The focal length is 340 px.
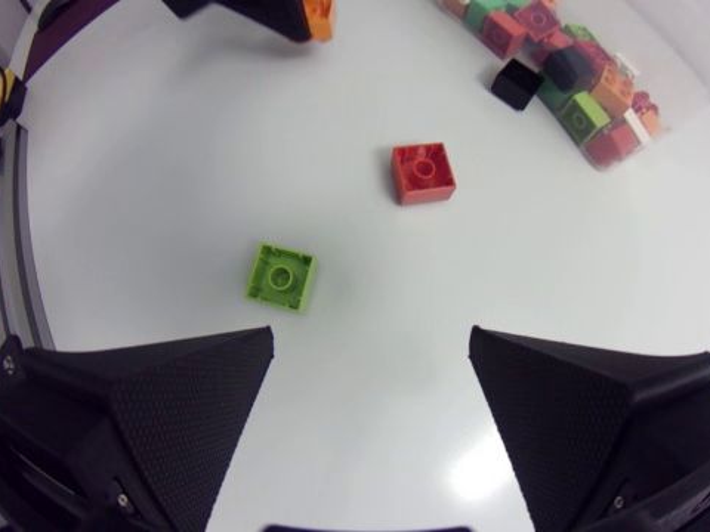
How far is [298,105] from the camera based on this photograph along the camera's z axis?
223mm

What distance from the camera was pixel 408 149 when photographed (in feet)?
0.63

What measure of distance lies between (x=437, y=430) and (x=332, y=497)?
76 millimetres

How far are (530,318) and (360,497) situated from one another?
15.3cm

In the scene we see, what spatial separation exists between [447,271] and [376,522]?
165mm

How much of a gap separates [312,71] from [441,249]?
0.17 metres

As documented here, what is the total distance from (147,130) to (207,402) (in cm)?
25.0

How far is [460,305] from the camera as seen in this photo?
0.19m

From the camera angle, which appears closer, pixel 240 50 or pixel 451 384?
pixel 451 384

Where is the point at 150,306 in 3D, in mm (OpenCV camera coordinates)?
(-136, 28, 193)

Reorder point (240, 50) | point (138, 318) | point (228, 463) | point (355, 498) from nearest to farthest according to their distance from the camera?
point (228, 463), point (355, 498), point (138, 318), point (240, 50)

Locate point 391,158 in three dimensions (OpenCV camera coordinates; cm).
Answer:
(2.2, -6.6, 20.0)

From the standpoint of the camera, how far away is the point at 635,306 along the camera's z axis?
0.617 feet

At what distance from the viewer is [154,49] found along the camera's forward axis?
0.25m

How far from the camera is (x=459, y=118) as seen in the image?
8.65 inches

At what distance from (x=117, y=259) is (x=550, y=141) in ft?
1.11

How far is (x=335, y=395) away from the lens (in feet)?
0.60

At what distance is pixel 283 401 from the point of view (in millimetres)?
181

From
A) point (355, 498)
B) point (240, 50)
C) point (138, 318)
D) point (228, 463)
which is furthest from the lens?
point (240, 50)

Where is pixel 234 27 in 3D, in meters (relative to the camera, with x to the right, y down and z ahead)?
(-0.120, -0.225, 0.247)

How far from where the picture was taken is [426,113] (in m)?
0.22

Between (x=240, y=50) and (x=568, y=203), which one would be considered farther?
(x=240, y=50)
